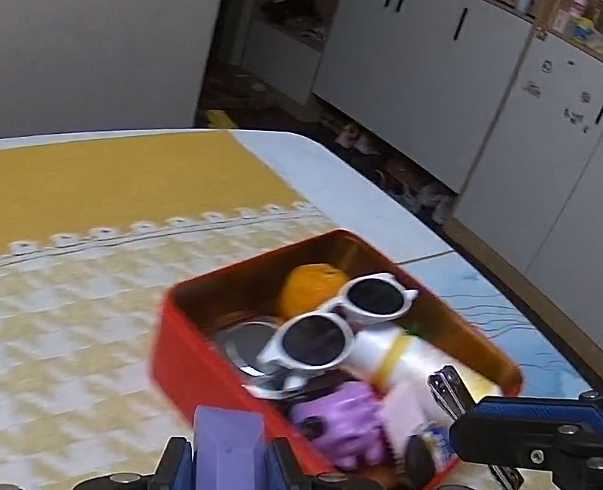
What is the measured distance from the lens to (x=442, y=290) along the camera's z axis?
0.540 m

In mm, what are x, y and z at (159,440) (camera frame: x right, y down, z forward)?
(-81, 113, 301)

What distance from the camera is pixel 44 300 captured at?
1.184 feet

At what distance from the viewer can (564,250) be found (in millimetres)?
1956

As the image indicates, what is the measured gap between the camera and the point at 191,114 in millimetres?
1492

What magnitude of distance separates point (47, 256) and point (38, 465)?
185 mm

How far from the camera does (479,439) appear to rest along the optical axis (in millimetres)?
183

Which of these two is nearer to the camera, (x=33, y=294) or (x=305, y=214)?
(x=33, y=294)

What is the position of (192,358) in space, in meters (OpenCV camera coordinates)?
(-0.060, 0.062, 0.297)

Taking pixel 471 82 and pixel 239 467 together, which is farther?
pixel 471 82

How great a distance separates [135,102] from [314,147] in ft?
2.618

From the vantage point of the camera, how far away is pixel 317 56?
278.4cm

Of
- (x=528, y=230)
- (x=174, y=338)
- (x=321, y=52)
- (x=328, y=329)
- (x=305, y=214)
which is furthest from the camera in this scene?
(x=321, y=52)

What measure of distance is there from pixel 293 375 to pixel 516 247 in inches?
78.76

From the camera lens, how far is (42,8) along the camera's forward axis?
1048mm

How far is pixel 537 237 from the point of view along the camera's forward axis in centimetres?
204.1

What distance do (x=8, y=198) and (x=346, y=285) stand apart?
30.0 centimetres

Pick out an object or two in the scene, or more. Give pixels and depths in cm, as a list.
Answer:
- small purple block (230, 467): 13.5 cm
- red tin (189, 363): 30.0 cm
